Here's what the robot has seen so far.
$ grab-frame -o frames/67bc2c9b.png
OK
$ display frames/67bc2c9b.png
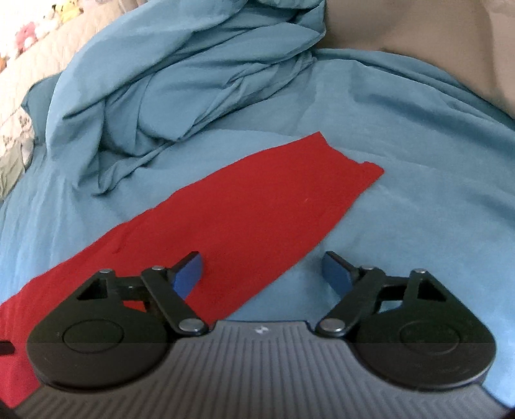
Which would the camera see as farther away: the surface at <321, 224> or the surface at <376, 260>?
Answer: The surface at <321, 224>
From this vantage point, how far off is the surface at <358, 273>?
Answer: 3.7 inches
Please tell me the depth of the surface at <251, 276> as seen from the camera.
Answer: 5.6 inches
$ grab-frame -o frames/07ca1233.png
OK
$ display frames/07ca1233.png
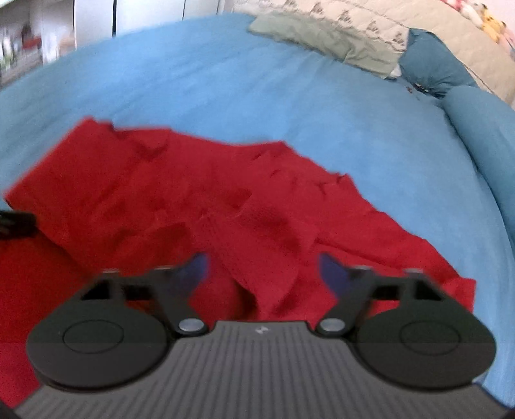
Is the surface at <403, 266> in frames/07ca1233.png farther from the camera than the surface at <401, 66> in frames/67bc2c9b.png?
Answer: No
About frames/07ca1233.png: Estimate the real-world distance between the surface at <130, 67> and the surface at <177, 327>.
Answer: 27.1 inches
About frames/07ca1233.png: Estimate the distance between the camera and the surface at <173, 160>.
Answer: 10.3 inches
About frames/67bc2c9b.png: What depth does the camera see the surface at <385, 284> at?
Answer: 3.2 inches
